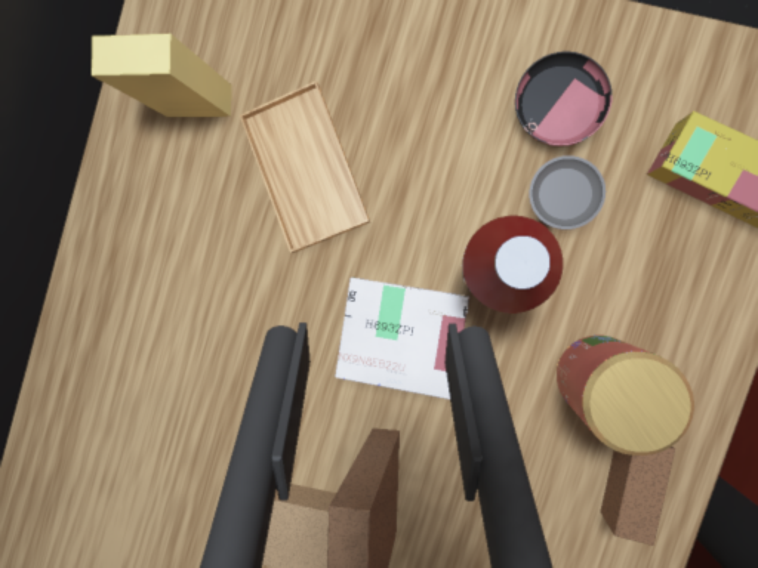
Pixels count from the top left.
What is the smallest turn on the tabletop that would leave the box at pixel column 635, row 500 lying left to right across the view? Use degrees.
79
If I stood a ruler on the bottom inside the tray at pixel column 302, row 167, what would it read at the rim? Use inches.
0.4
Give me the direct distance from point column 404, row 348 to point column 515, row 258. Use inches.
7.9
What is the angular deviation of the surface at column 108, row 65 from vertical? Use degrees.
89
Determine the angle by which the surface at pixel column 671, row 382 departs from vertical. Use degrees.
89
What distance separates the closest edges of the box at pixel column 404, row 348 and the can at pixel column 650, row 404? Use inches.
3.5
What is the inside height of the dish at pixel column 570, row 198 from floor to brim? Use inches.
0.3
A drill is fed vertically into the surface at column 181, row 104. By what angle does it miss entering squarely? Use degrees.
90
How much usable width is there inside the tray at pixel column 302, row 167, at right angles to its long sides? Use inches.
3.1
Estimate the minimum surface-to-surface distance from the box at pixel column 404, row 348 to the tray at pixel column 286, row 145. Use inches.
1.8
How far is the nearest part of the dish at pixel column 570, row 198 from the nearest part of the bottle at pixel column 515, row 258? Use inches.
0.9
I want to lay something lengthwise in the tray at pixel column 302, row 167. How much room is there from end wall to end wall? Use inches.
5.5
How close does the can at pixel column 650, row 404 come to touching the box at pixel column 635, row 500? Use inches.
0.4
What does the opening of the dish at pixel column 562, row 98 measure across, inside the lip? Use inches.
3.1
